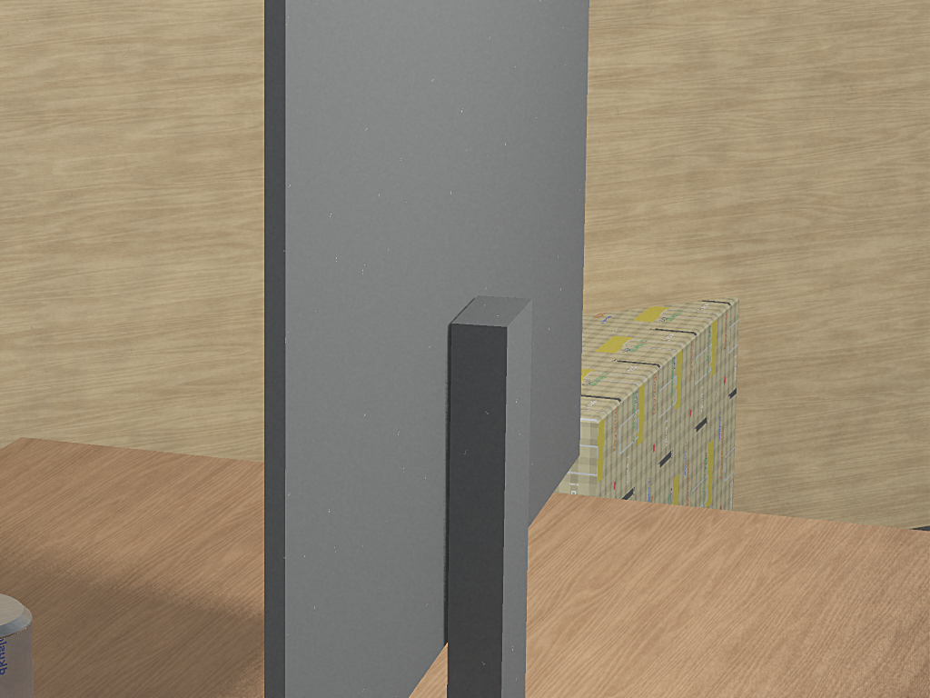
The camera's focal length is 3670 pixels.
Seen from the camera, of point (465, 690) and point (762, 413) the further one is point (762, 413).
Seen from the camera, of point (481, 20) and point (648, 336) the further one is point (648, 336).
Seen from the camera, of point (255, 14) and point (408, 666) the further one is point (255, 14).
